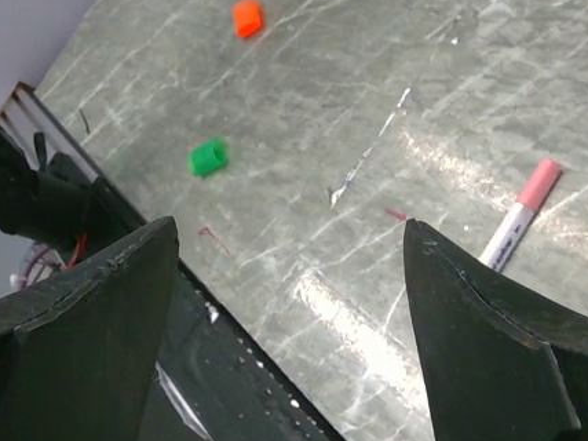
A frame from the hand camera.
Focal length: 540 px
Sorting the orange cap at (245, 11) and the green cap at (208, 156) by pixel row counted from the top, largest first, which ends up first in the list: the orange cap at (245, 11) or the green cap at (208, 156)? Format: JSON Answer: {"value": "the green cap"}
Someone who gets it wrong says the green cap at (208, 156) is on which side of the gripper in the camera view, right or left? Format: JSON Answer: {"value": "right"}
